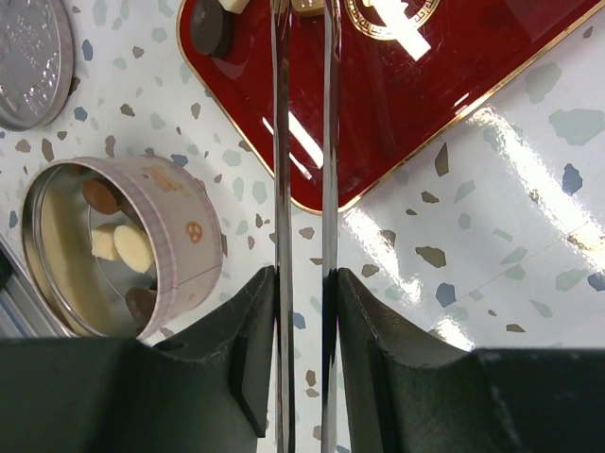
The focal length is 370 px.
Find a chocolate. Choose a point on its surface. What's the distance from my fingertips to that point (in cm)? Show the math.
Where the fingertips would meet: at (306, 277), depth ≈ 14.9 cm
Chocolate: at (211, 28), depth ≈ 22.7 cm
Ahead = object depth − fingertip depth = 22.7 − 14.9 = 7.8 cm
Right of the fingertips ≈ -5.9 cm
Down from the fingertips ≈ -14.3 cm
Distance = √(ahead² + right² + down²) = √(7.8² + (-5.9)² + (-14.3)²) = 17.3 cm
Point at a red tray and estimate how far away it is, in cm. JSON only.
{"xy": [400, 101], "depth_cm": 21.2}
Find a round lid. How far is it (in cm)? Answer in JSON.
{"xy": [36, 46], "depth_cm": 31.3}
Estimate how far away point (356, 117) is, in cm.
22.3
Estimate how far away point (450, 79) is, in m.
0.200
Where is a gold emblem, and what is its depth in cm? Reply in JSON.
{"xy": [376, 32], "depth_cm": 20.9}
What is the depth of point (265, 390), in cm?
10.4
